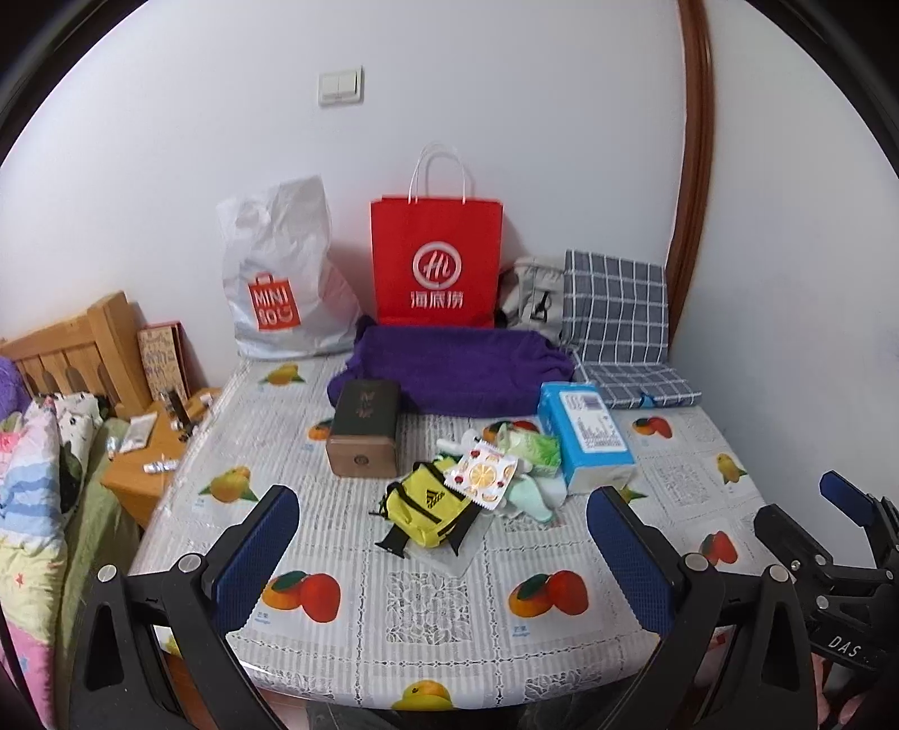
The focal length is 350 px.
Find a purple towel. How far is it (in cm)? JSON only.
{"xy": [448, 371], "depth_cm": 58.7}
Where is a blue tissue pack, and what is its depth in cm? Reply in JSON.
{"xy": [572, 411], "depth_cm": 43.1}
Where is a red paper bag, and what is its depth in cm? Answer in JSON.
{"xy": [435, 249], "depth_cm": 56.4}
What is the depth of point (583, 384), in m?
0.478
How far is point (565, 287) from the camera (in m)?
0.576
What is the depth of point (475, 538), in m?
0.342
